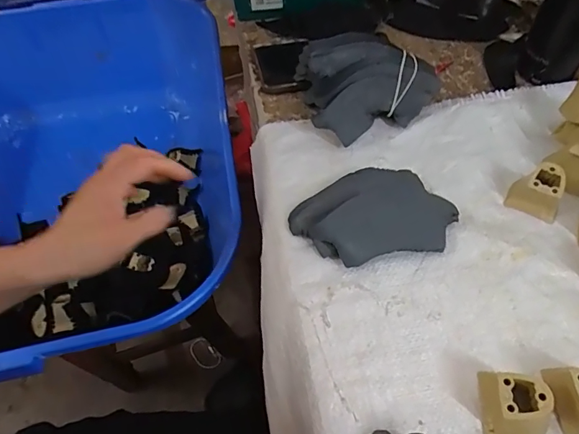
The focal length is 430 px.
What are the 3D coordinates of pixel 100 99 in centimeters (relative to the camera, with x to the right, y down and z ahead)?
(-35.5, -22.3, 83.5)

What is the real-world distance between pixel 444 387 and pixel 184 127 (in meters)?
0.681

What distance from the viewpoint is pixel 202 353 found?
1061mm

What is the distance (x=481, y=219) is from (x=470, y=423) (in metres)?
0.171

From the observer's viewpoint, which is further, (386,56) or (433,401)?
(386,56)

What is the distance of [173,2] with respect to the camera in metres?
0.748

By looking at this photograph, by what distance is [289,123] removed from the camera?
455 millimetres

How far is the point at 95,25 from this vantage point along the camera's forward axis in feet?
2.543

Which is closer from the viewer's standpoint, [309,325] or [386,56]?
[309,325]

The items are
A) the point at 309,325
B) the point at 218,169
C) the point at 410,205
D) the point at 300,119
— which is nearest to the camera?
the point at 309,325

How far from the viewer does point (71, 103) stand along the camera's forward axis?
0.825 meters

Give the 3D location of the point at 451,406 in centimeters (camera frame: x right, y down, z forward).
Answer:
(11.3, 13.2, 29.8)

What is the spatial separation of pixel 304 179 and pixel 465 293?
17.3 centimetres

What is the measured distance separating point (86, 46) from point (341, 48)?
22.41 inches

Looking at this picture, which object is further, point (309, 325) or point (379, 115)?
point (379, 115)

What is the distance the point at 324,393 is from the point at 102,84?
2.424 ft

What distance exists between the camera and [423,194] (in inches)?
14.97

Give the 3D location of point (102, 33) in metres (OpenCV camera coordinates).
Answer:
(-0.329, -0.326, 0.783)

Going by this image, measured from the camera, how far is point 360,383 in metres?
0.310

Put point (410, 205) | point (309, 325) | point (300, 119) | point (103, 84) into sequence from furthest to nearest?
1. point (103, 84)
2. point (300, 119)
3. point (410, 205)
4. point (309, 325)

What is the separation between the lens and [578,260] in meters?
0.354

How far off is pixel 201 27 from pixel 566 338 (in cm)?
68.6

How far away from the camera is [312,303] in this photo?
0.343 metres
